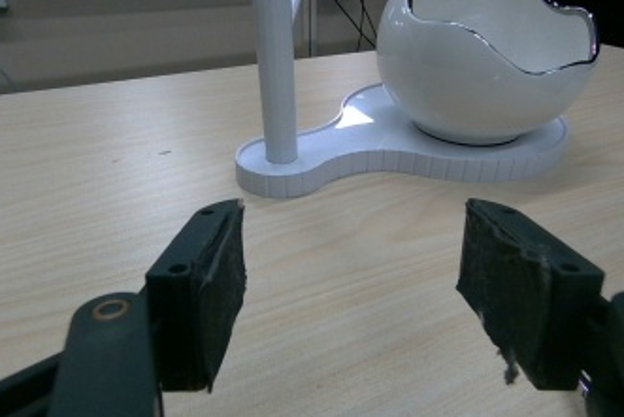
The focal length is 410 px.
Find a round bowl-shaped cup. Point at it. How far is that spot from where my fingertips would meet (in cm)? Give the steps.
Where the fingertips would meet: pixel (354, 225), depth ~ 11.4 cm
Round bowl-shaped cup: pixel (489, 51), depth ~ 20.9 cm
Forward = object depth - fingertip depth = 20.9 - 11.4 = 9.5 cm
Right of the fingertips ~ 7.7 cm
Down from the fingertips ~ -8.3 cm
Straight-line distance = sqrt(forward**2 + right**2 + down**2) = sqrt(9.5**2 + 7.7**2 + (-8.3)**2) = 14.8 cm
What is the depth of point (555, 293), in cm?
6.8
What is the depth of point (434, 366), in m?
0.145
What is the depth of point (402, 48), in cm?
23.6
